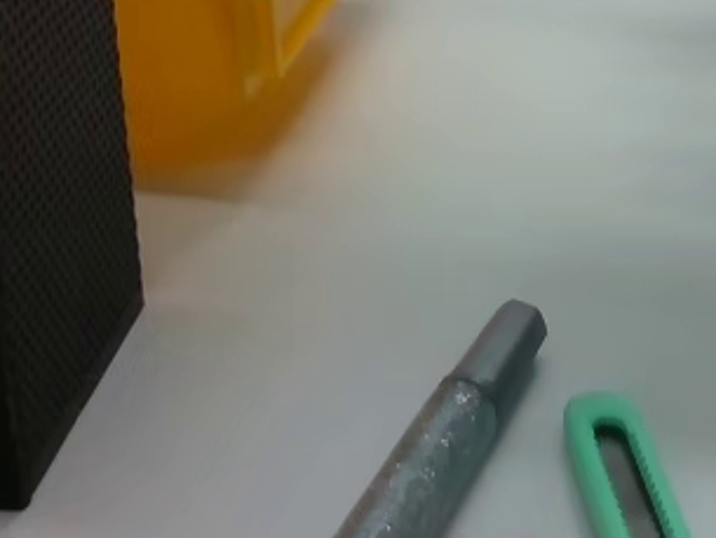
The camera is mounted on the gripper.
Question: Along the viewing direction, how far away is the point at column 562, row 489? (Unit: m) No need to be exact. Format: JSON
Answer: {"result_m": 0.27}

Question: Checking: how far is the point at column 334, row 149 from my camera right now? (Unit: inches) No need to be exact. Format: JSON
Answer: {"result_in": 15}

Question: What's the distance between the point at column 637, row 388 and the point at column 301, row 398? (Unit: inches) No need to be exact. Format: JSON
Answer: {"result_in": 3}

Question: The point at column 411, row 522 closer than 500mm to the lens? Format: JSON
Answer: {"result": true}

